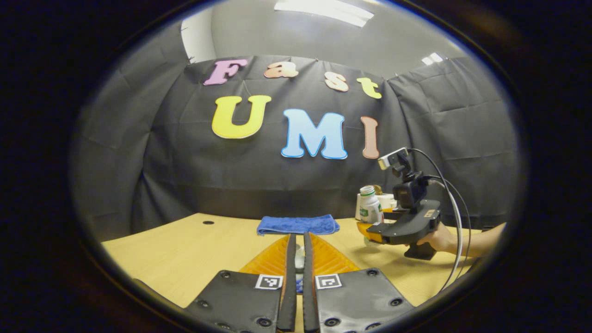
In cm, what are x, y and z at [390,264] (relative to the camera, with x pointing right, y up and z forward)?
(24.6, -27.7, 25.1)

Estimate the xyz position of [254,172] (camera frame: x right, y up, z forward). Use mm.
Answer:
(-217, -9, 745)

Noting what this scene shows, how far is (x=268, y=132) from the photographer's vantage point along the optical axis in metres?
0.79

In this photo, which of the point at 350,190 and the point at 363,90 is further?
the point at 363,90

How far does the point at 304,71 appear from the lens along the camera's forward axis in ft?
3.05

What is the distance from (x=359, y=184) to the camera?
85.3 centimetres

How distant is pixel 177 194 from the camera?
0.65 meters

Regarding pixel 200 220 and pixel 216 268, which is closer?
pixel 216 268

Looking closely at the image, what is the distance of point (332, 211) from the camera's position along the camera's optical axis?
807 millimetres

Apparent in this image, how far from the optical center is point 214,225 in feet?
1.83

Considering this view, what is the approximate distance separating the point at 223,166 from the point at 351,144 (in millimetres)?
762

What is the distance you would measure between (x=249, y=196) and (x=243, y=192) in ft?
0.14

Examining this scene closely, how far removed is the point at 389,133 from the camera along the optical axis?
909mm

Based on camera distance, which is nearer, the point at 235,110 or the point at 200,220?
the point at 200,220

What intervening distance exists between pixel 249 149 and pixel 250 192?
0.847 feet

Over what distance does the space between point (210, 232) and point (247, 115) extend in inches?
28.39

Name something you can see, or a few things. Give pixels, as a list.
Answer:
- lid [299, 257]

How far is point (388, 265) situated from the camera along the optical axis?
25.0 centimetres
